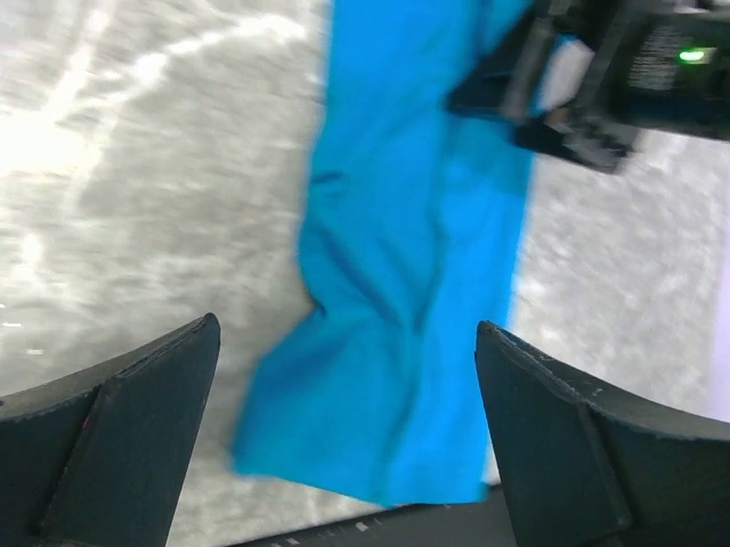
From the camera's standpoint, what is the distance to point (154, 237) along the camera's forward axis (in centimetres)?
23.0

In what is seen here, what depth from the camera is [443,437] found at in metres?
0.341

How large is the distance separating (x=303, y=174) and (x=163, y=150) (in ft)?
0.259

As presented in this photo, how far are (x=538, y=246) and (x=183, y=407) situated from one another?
1.133 ft

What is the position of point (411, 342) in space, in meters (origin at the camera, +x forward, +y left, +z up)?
(0.309, -0.033, -0.046)

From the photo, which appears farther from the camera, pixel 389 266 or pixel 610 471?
pixel 389 266

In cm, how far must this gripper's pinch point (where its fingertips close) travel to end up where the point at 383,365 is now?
16.2

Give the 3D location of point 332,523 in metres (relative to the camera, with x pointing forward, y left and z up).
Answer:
(0.301, 0.021, -0.168)

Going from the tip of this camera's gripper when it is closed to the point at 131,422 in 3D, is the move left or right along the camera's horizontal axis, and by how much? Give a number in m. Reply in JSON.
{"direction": "left", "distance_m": 0.043}

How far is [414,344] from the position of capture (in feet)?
1.022

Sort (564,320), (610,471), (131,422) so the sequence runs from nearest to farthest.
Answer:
(610,471), (131,422), (564,320)

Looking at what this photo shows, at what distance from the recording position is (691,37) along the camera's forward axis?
20.9 centimetres

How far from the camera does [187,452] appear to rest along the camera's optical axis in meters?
0.125

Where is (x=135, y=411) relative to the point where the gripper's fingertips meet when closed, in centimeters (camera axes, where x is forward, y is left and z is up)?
(-5.4, 4.3, -1.2)

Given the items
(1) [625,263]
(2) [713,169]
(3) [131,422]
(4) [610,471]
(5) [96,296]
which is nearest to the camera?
(4) [610,471]

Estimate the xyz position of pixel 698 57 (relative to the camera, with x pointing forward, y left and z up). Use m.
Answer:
(0.206, -0.156, 0.102)

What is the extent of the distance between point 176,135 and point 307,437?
192 millimetres

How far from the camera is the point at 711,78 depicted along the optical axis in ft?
0.664

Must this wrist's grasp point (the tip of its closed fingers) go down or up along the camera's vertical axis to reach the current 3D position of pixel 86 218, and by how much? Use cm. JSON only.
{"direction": "up", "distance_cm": 4.6}

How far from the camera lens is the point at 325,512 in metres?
0.298

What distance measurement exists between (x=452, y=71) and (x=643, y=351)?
15.59 inches

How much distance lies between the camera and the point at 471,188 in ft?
1.093

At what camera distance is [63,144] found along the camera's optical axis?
206mm

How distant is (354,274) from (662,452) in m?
0.238

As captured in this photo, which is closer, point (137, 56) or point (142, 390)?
point (142, 390)

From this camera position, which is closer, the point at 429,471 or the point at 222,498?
the point at 222,498

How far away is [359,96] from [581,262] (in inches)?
10.85
